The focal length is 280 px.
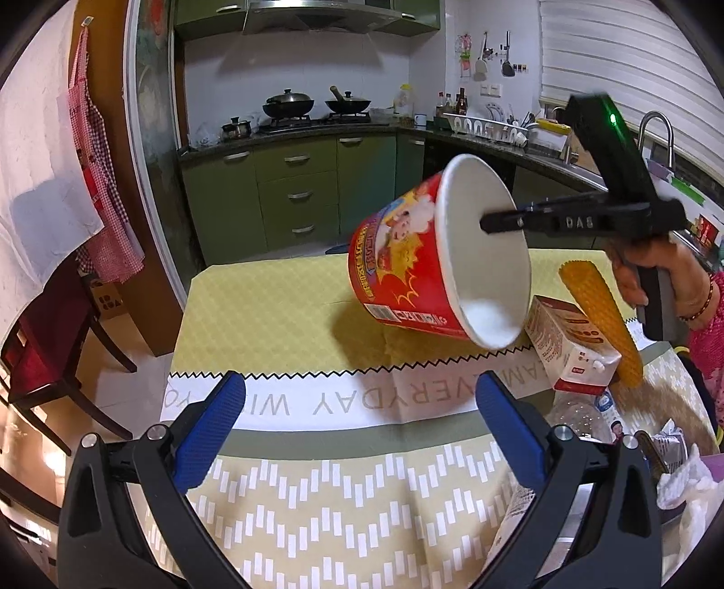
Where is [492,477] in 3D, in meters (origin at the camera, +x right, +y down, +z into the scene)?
(0.091, 0.123, 0.144)

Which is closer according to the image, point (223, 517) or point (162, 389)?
point (223, 517)

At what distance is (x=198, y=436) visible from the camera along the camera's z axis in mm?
70

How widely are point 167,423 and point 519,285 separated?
1.007 ft

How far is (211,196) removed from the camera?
4.267 ft

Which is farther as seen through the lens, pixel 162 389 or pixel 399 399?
pixel 162 389

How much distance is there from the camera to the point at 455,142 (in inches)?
44.84

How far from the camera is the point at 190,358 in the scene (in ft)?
0.735

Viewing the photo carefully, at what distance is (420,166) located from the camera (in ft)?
4.745

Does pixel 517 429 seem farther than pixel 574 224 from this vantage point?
No

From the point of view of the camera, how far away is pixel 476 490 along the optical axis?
0.139 m

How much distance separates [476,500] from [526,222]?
0.612 ft

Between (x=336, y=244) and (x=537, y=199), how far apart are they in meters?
1.271

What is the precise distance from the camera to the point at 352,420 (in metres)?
0.187

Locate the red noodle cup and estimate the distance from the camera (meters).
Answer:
(407,272), 0.151 meters

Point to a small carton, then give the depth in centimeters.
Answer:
(570, 349), 14.8 centimeters

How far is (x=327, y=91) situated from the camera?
162.8 cm

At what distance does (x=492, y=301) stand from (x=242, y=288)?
0.244 metres

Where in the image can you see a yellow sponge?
[602, 326]

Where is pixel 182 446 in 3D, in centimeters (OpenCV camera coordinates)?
(-5.2, 4.4, 6.1)
